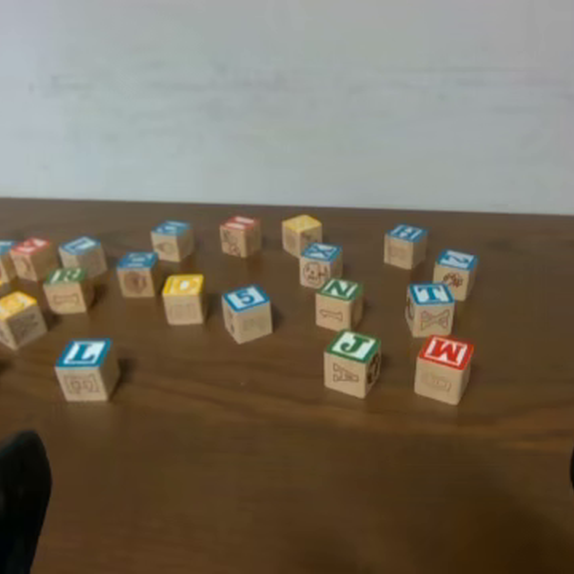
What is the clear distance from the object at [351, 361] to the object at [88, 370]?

0.146 m

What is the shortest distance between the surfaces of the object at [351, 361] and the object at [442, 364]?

0.024 m

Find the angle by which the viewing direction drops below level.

32°

